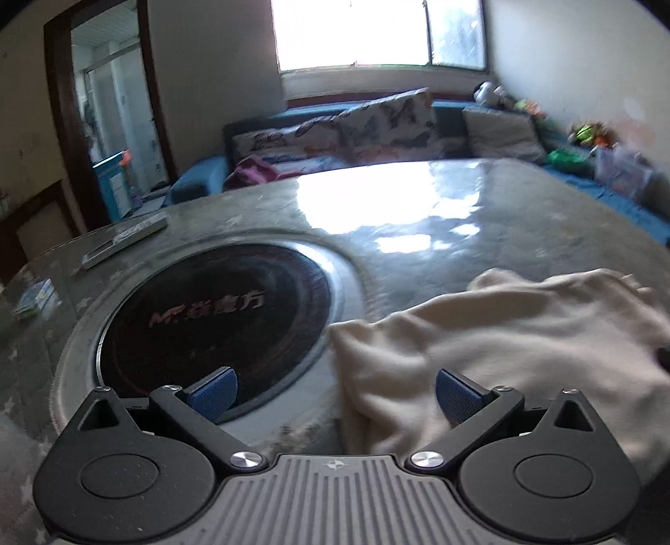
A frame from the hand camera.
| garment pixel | (494,340) |
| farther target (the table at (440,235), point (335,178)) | point (335,178) |
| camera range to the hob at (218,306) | 26.0cm |
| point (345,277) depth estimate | 27.3cm |
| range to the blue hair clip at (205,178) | not in frame |
